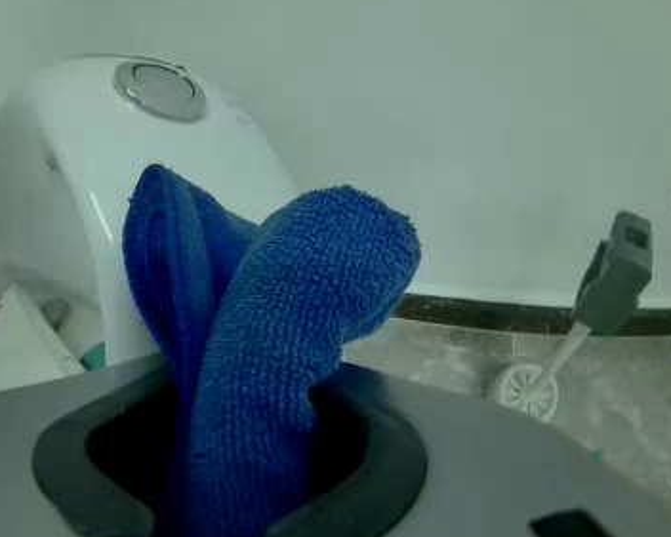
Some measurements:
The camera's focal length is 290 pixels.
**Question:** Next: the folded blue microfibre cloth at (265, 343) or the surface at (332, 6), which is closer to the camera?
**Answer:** the folded blue microfibre cloth at (265, 343)

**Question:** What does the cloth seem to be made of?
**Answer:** It looks like soft, looped microfibre or terry fabric.

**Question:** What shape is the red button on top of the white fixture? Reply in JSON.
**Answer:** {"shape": "round", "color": "silver", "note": "the button is silver, not red"}

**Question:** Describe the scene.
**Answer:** A blue, textured cloth is tucked into a dark-rimmed opening in a grey surface. Behind it is a glossy white curved fixture with a round silver button on top, against a pale wall. On the right, a grey and white tool with a round white end is above a grey floor.

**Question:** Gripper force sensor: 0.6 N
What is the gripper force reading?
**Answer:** 0.6 N

